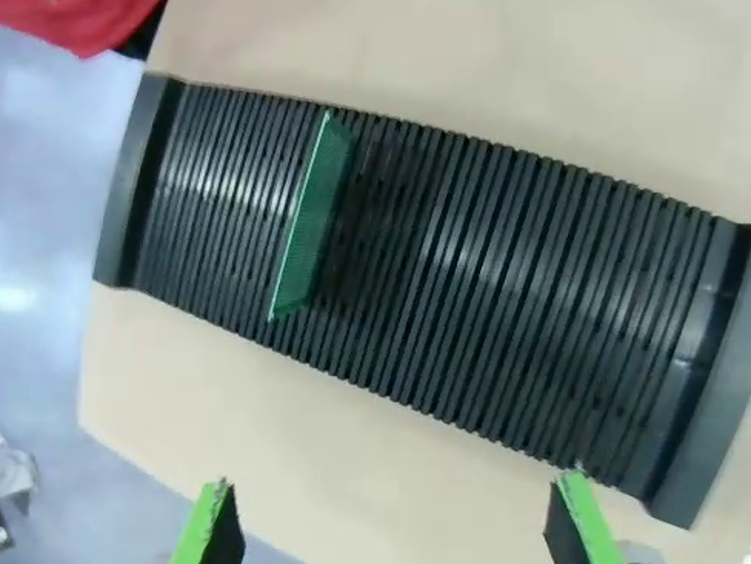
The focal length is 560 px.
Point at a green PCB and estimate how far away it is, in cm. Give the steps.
Location: (328, 165)
Edges: (286, 313), (339, 123)
Span in the image = √((339 - 286)² + (313 - 123)²) = 197 px
Physical span ≈ 12.4 cm
Distance from the camera = focal length × physical span / span in the image = 560 × 12.4 / 197 = 35.2 cm
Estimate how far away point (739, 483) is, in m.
0.31
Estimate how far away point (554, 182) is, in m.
0.32
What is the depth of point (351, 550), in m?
0.41
